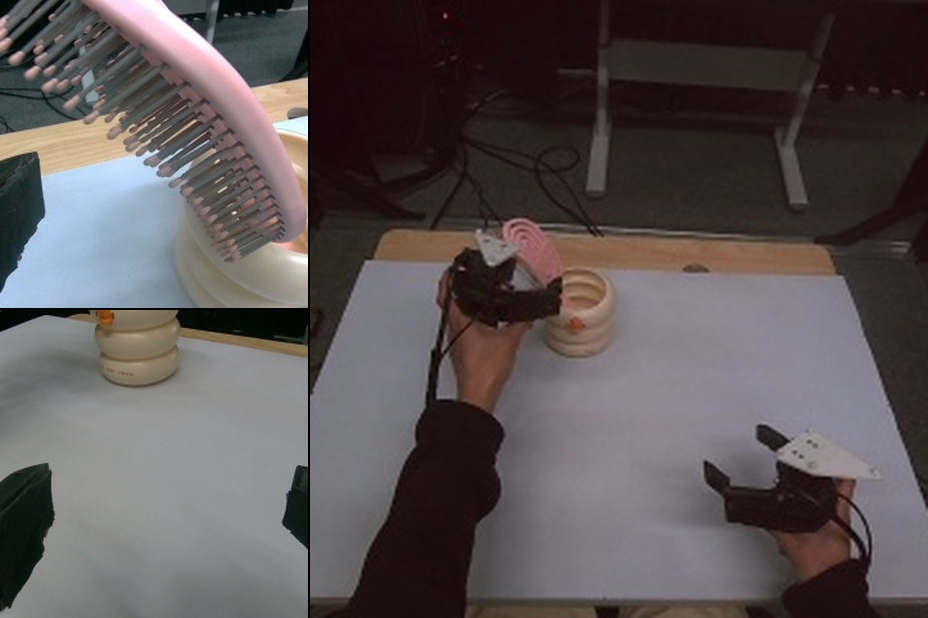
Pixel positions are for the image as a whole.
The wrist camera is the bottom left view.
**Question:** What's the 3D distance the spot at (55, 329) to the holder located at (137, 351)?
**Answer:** around 0.303 m

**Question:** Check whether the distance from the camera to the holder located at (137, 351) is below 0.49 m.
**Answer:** yes

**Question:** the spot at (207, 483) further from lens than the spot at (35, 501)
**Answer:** yes

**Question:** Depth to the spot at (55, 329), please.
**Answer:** around 0.519 m

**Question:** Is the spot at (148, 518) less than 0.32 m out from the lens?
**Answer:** yes

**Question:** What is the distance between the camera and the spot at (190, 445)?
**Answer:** around 0.254 m

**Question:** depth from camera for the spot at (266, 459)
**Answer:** around 0.237 m

